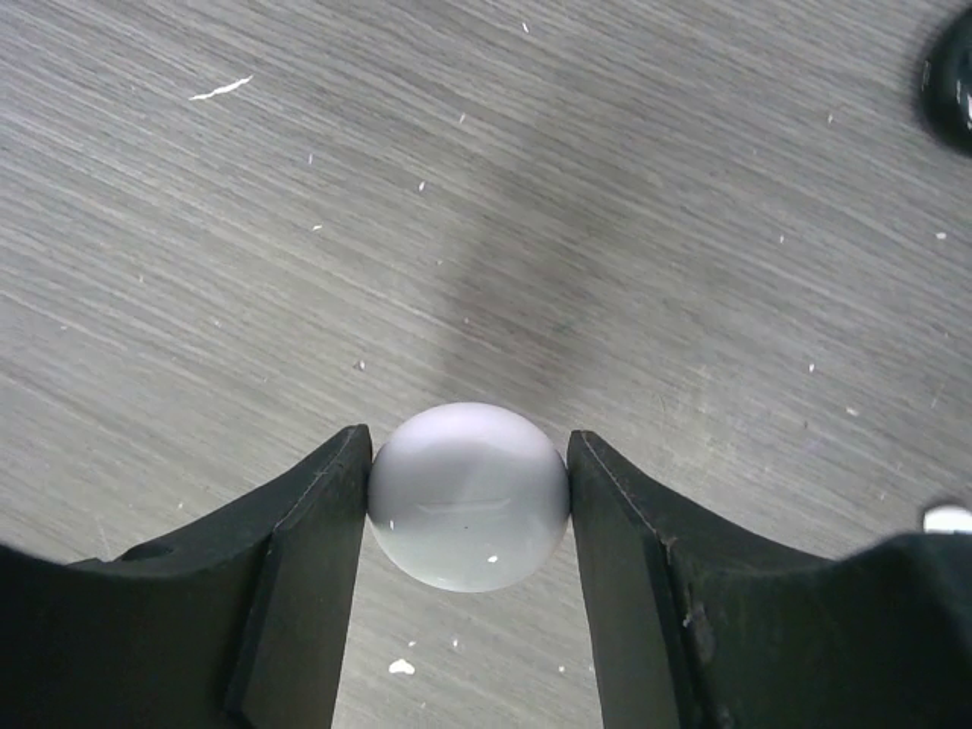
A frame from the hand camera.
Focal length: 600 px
- Is the white round case seen at (468, 492) small enough across to fit a 3 centimetres opening?
= no
- At what distance from the camera does the white round case seen at (468, 492) appear, in centimeters? A rough figure will do.
= 13
